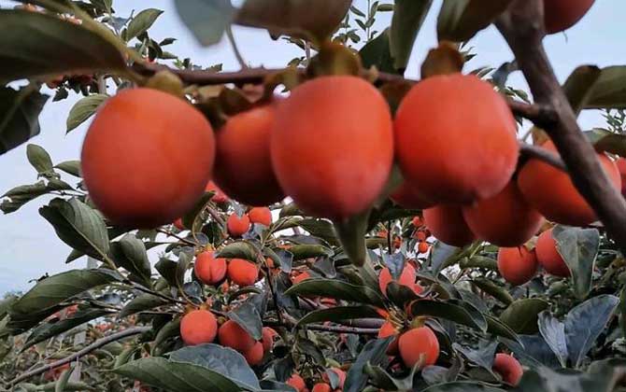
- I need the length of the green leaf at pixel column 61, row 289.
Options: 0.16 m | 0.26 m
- 0.16 m
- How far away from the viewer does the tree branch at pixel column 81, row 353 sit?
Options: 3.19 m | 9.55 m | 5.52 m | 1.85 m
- 1.85 m
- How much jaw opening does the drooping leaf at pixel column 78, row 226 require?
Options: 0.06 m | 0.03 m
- 0.06 m
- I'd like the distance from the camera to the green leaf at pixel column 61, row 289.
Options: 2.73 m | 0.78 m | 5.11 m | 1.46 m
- 1.46 m
